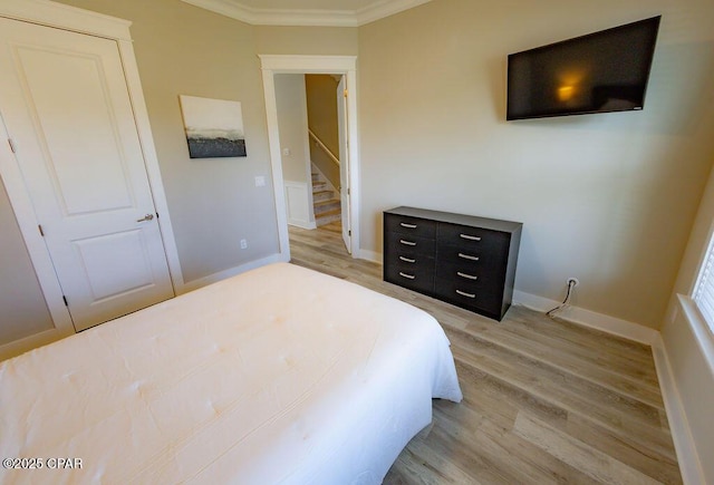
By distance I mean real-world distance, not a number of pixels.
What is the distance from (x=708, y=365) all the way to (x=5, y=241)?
4.03 meters

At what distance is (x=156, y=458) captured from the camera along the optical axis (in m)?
0.78

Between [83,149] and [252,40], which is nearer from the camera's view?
[83,149]

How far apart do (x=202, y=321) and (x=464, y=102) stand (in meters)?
2.67

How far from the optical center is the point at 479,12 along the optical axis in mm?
2387

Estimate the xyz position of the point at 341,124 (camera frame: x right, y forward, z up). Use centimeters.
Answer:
(-20, 378, 155)

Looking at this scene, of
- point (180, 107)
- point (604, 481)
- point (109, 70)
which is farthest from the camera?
point (180, 107)

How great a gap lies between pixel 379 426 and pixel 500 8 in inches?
117

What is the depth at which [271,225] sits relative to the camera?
3.62 meters

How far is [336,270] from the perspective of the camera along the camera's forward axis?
3543 mm

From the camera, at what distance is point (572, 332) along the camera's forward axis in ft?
7.40

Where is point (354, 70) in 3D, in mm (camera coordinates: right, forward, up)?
(-31, 3252, 1931)

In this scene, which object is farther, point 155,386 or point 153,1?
point 153,1

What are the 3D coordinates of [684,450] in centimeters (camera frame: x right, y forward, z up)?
(150, 132, -95)

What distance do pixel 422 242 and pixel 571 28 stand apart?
6.20 ft

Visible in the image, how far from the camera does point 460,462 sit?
1.35 m

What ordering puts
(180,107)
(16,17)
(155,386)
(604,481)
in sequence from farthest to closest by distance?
(180,107)
(16,17)
(604,481)
(155,386)

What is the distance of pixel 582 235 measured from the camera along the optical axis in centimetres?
223

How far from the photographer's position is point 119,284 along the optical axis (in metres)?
2.51

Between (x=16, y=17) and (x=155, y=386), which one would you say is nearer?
(x=155, y=386)

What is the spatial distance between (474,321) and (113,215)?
3.14 meters

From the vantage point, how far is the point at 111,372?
1107mm

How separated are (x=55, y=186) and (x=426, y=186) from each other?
10.2 ft
